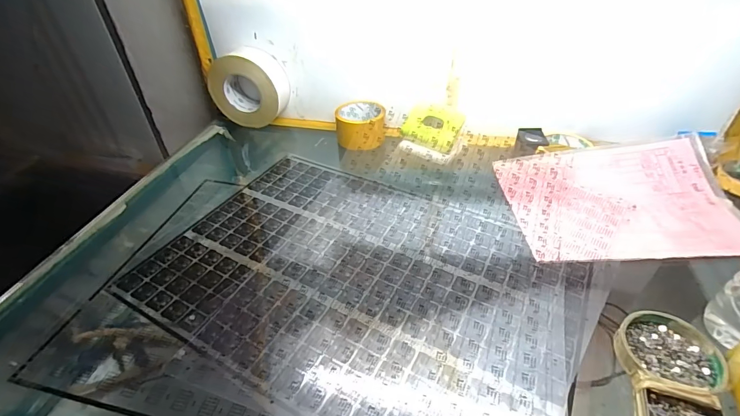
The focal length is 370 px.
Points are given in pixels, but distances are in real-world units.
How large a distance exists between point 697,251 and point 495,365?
335 mm

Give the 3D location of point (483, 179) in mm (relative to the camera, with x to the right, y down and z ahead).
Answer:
(178, -45, 586)

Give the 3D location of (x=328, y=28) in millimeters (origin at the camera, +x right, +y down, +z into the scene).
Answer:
(-78, -341, 709)

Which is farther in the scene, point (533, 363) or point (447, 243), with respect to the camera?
point (447, 243)

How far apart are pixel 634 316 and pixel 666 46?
46.9 centimetres

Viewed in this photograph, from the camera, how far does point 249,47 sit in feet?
2.34

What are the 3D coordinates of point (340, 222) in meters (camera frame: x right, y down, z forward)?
(-0.043, 0.021, 0.533)

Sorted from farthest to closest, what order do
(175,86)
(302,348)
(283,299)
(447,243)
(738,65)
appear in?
1. (175,86)
2. (738,65)
3. (447,243)
4. (283,299)
5. (302,348)

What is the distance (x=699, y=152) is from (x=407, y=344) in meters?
0.57

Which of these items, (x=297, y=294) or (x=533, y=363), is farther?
(x=297, y=294)

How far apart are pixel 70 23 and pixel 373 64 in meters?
0.75

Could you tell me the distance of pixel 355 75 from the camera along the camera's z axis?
749mm

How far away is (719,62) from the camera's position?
0.57 meters

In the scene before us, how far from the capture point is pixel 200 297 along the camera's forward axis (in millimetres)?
440

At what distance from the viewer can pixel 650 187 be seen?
0.57 metres

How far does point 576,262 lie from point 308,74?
56.8cm

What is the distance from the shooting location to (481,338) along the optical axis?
1.243 ft

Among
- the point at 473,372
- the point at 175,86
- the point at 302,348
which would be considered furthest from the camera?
the point at 175,86

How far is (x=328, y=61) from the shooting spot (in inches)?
28.74

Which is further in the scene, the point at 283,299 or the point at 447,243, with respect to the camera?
the point at 447,243

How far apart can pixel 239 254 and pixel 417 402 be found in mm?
298

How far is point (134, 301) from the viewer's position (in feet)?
1.45

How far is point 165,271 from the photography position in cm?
47.8
